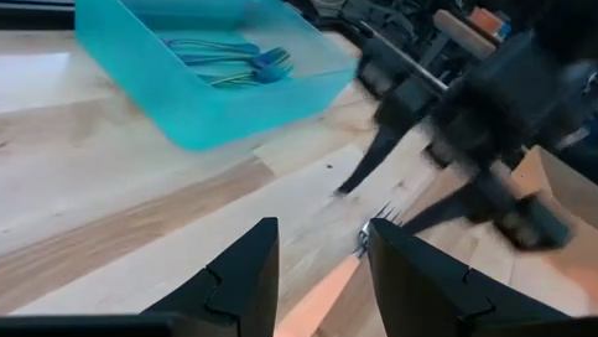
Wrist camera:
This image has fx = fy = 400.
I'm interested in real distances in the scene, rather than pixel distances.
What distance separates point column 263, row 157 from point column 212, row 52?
16.0 centimeters.
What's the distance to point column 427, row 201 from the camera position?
44.5 centimeters.
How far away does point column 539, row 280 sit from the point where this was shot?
43.9 centimeters.
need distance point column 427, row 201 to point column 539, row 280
14.6 centimeters.
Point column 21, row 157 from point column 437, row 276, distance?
25.2 centimeters.
